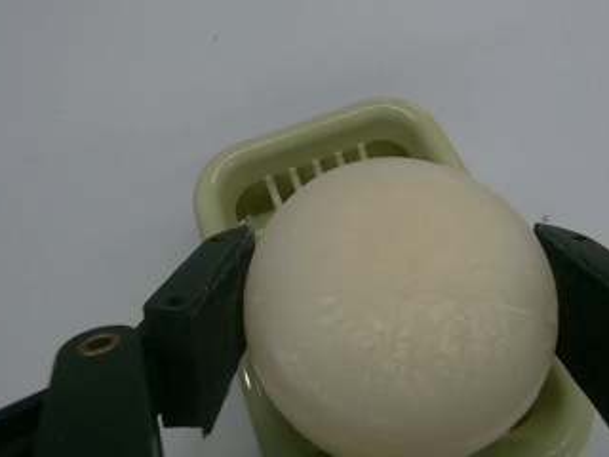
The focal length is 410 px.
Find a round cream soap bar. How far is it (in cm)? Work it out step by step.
Position in the image: (402, 301)
Edges: (246, 307), (556, 307)
Apparent span = 556 − 246 = 310 px
True span ≈ 6.0 cm
Distance from the camera = focal length × true span / apparent span = 410 × 6.0 / 310 = 7.9 cm
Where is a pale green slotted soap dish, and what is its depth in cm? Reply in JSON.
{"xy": [250, 178], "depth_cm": 14.0}
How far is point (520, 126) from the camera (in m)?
0.174
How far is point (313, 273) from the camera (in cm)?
7.7
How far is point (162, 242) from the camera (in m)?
0.158
